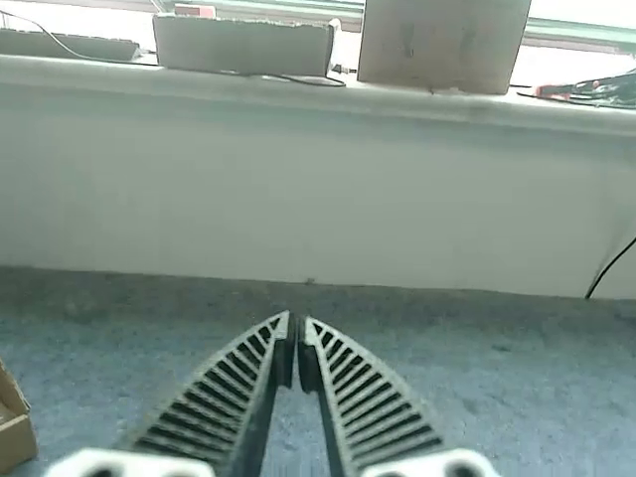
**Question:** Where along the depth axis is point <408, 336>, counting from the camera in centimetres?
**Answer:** 51.2

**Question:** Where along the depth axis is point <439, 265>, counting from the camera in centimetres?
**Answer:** 60.3

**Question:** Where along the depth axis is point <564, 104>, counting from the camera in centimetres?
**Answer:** 50.8

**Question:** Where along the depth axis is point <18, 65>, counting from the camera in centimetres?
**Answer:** 45.5

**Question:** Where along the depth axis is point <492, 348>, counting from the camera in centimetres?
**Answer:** 50.6

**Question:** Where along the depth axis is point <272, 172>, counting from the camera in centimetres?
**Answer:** 54.3

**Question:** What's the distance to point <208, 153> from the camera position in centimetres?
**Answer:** 53.1

